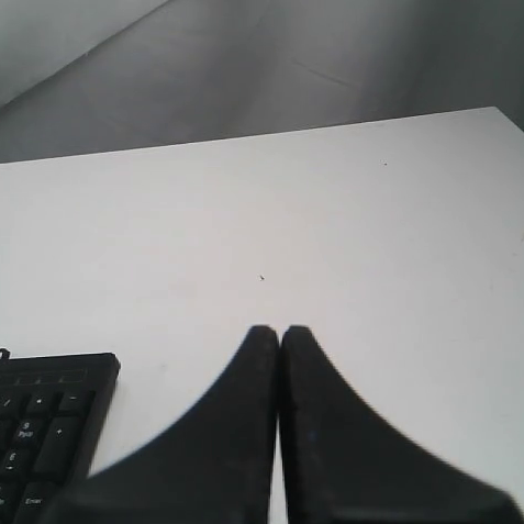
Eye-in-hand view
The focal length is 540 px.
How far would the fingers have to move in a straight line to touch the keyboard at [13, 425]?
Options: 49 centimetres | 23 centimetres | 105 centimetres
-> 23 centimetres
